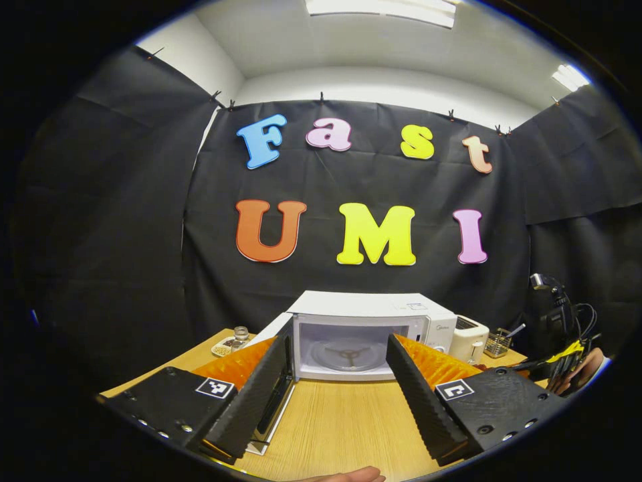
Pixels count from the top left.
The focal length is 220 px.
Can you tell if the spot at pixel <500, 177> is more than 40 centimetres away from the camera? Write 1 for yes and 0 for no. 1
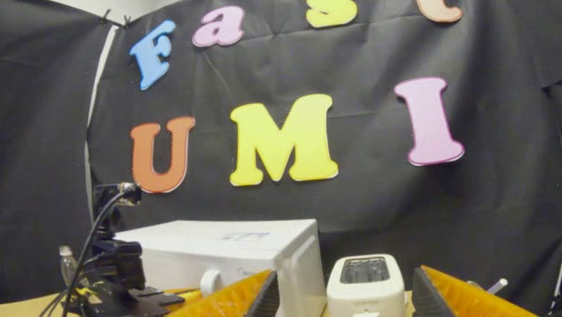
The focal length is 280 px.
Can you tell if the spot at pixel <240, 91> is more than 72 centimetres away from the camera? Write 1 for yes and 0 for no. 1
